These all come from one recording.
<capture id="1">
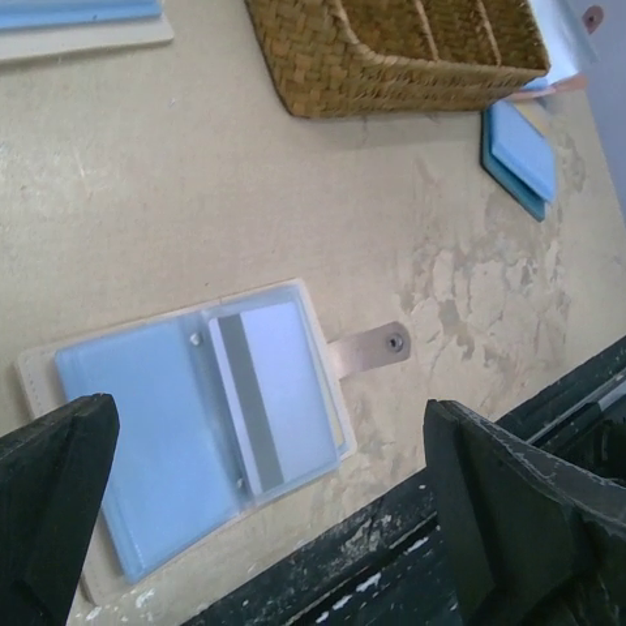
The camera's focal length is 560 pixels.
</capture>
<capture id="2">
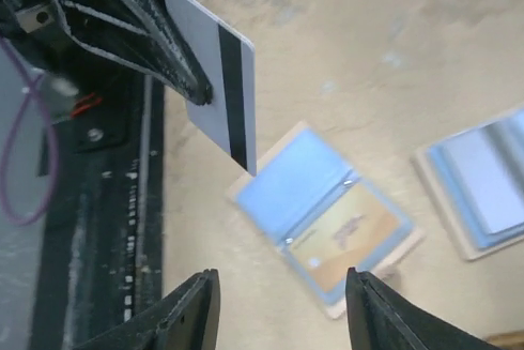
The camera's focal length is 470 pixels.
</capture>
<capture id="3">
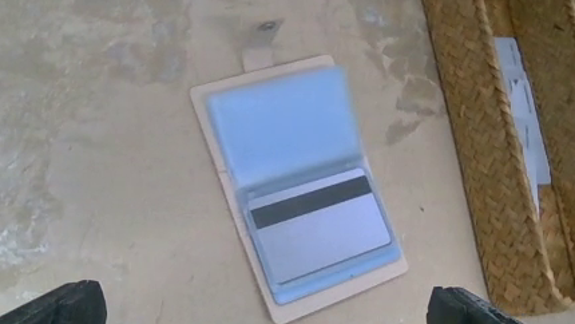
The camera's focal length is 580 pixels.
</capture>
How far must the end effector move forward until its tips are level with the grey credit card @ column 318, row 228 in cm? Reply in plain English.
Roughly 15.4cm ahead of the tips.
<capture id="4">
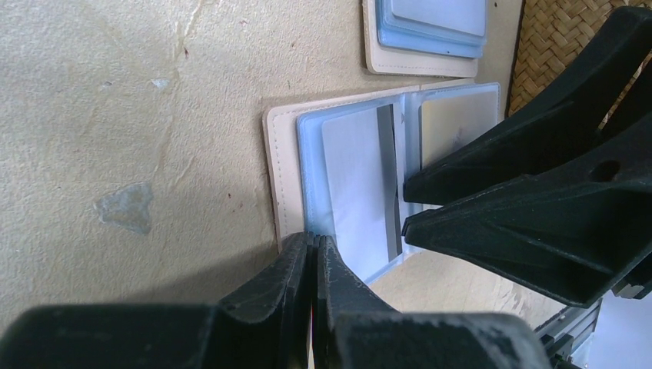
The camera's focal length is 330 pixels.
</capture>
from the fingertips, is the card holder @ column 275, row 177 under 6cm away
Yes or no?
yes
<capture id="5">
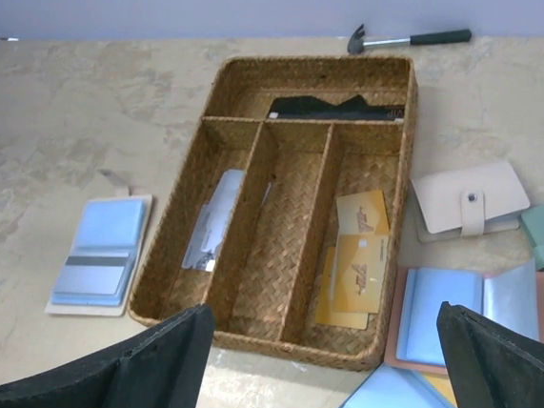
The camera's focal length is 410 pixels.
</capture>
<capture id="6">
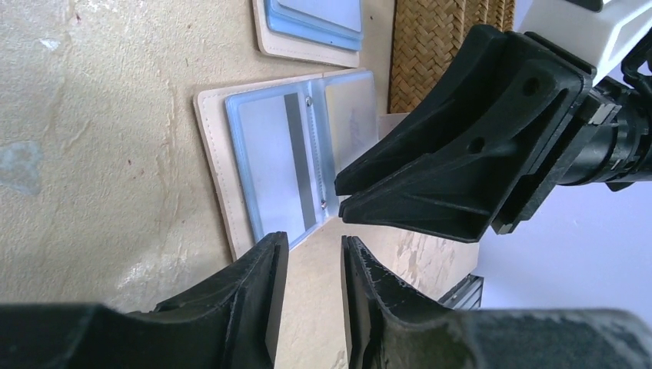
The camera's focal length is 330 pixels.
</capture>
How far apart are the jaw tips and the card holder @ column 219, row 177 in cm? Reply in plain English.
Something like 5.7cm.
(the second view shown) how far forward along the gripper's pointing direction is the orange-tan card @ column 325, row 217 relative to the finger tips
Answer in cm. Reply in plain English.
Close to 20.0cm.
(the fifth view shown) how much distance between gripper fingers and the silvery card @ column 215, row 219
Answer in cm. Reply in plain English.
My estimate: 38.1cm.
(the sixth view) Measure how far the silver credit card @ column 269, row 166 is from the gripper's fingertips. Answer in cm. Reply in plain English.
Looks like 5.5cm.
